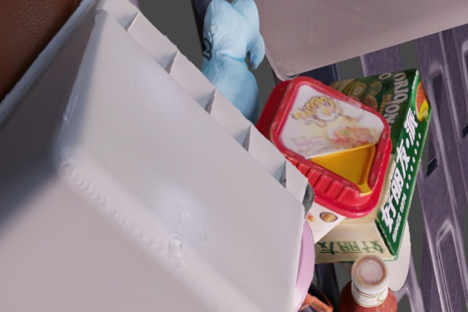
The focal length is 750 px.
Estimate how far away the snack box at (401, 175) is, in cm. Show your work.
Opposite edges: (402, 70), (385, 261)
True size ≈ 20.5 cm
Apparent size = sqrt((402 - 385)^2 + (261 - 70)^2) = 192 px
Depth = focal length * true size / apparent size = 750 * 20.5 / 192 = 80.1 cm
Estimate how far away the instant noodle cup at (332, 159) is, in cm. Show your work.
Opposite edges: (298, 76), (369, 214)
True size ≈ 13.7 cm
Apparent size = sqrt((369 - 298)^2 + (214 - 76)^2) = 155 px
Depth = focal length * true size / apparent size = 750 * 13.7 / 155 = 66.3 cm
